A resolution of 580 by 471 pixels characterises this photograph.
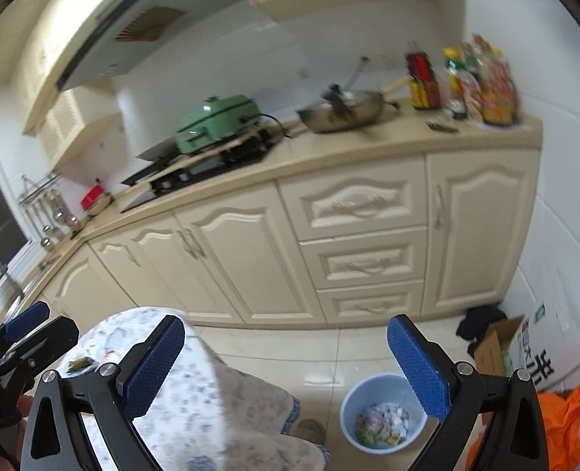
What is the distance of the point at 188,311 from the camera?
124.3 centimetres

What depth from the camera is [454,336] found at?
83.9 cm

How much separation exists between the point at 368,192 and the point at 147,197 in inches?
36.66

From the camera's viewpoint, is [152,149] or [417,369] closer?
[417,369]

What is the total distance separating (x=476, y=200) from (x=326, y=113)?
0.530 m

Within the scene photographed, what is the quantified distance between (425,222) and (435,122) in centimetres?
31.4

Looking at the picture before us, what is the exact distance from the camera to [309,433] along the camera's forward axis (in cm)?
69.4

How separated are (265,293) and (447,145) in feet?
2.787

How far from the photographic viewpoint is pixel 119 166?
1.435m

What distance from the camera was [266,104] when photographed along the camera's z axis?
42.21 inches

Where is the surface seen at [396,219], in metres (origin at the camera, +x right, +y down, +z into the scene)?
(0.314, -0.050, 0.672)

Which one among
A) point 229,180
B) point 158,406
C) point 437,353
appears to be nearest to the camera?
point 437,353

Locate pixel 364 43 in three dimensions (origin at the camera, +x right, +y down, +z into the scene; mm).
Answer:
(331, -847, 795)

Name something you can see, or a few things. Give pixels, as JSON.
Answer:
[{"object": "orange bag", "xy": [563, 425]}, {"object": "small green scrap", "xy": [78, 364]}, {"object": "cardboard box", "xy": [495, 344]}]

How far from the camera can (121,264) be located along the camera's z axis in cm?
111.8

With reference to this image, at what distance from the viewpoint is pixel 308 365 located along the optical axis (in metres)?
0.983

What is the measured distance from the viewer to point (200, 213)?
0.796 meters

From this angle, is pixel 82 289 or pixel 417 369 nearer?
pixel 417 369
